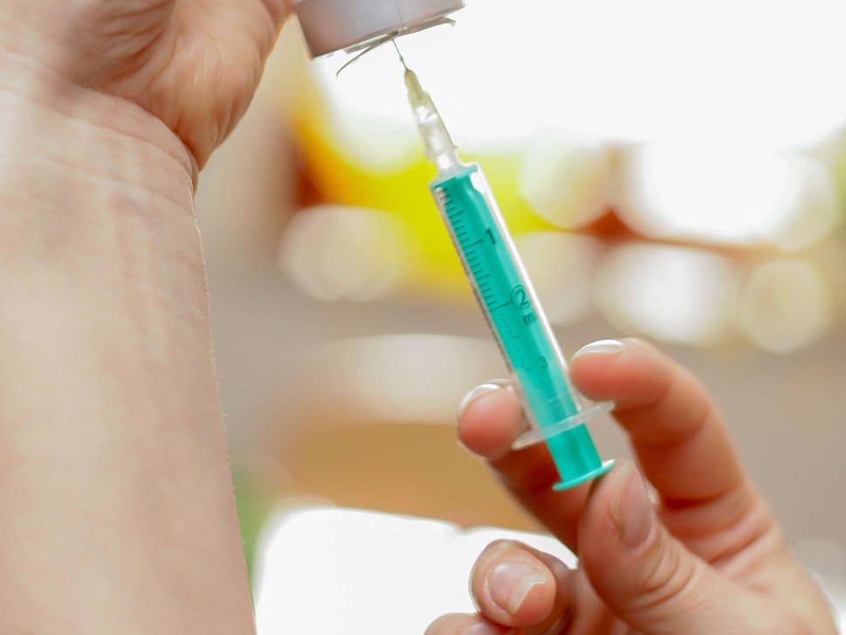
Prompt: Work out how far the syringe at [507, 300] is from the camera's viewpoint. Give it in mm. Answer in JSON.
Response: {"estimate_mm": 328}

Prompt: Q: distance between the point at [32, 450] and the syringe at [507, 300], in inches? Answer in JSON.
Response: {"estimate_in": 4.0}

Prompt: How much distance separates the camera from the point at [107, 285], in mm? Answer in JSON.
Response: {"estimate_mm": 304}

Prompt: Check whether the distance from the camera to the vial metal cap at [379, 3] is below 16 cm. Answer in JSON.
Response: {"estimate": false}

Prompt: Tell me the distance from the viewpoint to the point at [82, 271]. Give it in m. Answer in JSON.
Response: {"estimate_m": 0.303}

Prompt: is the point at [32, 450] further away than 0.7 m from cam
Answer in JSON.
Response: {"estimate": false}

